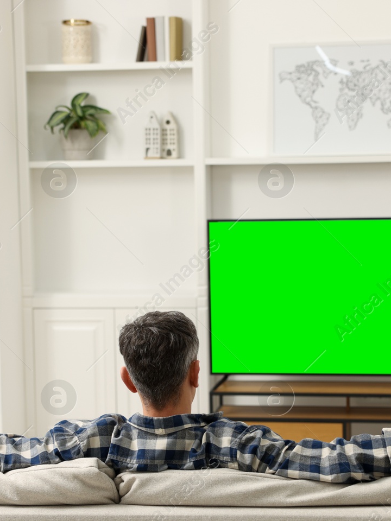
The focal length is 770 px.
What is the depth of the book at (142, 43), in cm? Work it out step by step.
Opposite edges: (145, 25), (139, 62)
Physical size: about 18.7 cm
Size in pixels = sqrt((145 - 139)^2 + (62 - 25)^2) = 37 px
Distance from the camera = focal length * physical size / size in pixels = 770 * 18.7 / 37 = 389.2 cm
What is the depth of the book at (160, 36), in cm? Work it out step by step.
Opposite edges: (159, 16), (161, 61)
Physical size: about 22.6 cm
Size in pixels = sqrt((161 - 159)^2 + (61 - 16)^2) = 45 px
Distance from the camera = focal length * physical size / size in pixels = 770 * 22.6 / 45 = 386.7 cm
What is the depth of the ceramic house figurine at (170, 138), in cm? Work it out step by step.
Opposite edges: (169, 111), (171, 158)
Physical size: about 23.8 cm
Size in pixels = sqrt((171 - 169)^2 + (158 - 111)^2) = 47 px
Distance from the camera = focal length * physical size / size in pixels = 770 * 23.8 / 47 = 389.9 cm
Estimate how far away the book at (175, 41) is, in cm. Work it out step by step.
Opposite edges: (175, 16), (175, 61)
Physical size: about 22.0 cm
Size in pixels = 61 - 16 = 45 px
Distance from the camera = focal length * physical size / size in pixels = 770 * 22.0 / 45 = 376.4 cm
